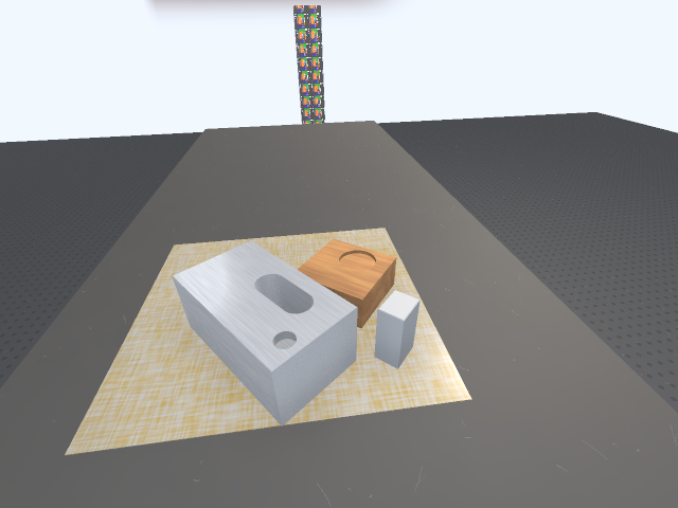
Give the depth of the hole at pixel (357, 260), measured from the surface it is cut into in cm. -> 0.4 cm
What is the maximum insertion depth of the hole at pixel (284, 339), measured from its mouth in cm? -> 0.8 cm
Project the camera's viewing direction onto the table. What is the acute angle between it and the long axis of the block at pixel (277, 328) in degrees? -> 45 deg
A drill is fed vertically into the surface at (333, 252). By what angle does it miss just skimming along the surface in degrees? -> 90 deg
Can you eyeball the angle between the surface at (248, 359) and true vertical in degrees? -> 0 deg
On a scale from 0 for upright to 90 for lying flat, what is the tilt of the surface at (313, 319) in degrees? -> 90 deg
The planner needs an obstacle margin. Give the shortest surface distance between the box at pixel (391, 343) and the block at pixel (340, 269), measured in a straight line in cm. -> 3.0 cm
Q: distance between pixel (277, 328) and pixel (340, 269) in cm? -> 12.8 cm
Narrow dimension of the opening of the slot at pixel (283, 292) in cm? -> 2.8 cm
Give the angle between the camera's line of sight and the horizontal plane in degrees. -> 34 deg
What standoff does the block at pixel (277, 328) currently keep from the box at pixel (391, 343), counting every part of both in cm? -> 1.7 cm
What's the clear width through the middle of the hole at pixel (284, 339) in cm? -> 1.8 cm
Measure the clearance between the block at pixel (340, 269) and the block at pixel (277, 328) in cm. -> 1.4 cm
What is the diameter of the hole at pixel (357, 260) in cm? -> 4.3 cm
